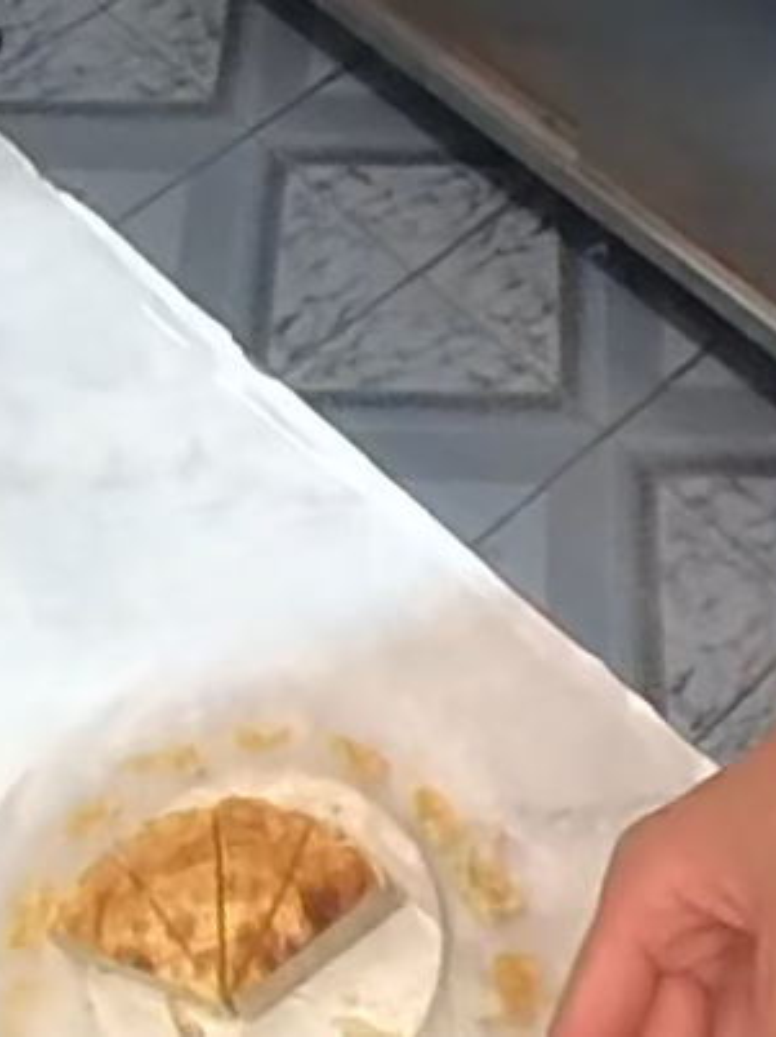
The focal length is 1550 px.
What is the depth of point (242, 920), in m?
0.56
